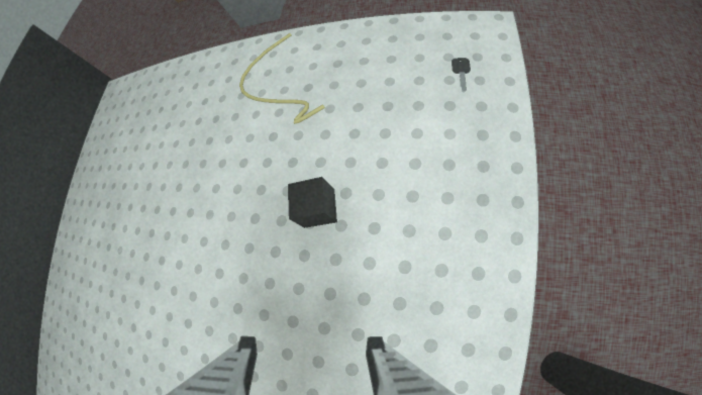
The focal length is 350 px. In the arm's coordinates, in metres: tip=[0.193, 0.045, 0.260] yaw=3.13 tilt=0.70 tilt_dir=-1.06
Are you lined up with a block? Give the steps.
Block: at (312, 202)
Going straight down, the gripper lands at: (399, 325)
Offset right in the picture ≈ -0.081 m
Offset up in the picture ≈ 0.131 m
Picture right, in the arm's axes = (cos(yaw), sin(yaw)) = (cos(3.13), sin(3.13)) = (-1.000, 0.012)
Picture up, in the arm's axes = (-sin(yaw), cos(yaw)) = (-0.012, -1.000)
Move = offset right * picture right + offset up * picture up = -0.081 * (-1.000, 0.012) + 0.131 * (-0.012, -1.000) = (0.079, -0.132) m
Target = tip + move = (0.193, 0.045) + (0.079, -0.132) = (0.272, -0.087) m
Distance to move = sqrt(0.079^2 + (-0.132)^2) = 0.154 m
Lined up (within 0.02 m)? 0.154 >= 0.02, so no
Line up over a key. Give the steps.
Key: at (461, 69)
Going straight down, the gripper lands at: (399, 325)
Offset right in the picture ≈ 0.106 m
Offset up in the picture ≈ 0.299 m
Picture right, in the arm's axes = (cos(yaw), sin(yaw)) = (cos(3.13), sin(3.13)) = (-1.000, 0.012)
Picture up, in the arm's axes = (-sin(yaw), cos(yaw)) = (-0.012, -1.000)
Move = offset right * picture right + offset up * picture up = 0.106 * (-1.000, 0.012) + 0.299 * (-0.012, -1.000) = (-0.110, -0.298) m
Target = tip + move = (0.193, 0.045) + (-0.110, -0.298) = (0.083, -0.253) m
Distance to move = sqrt((-0.110)^2 + (-0.298)^2) = 0.318 m
Already lined up (within 0.02 m)? 0.318 >= 0.02, so no
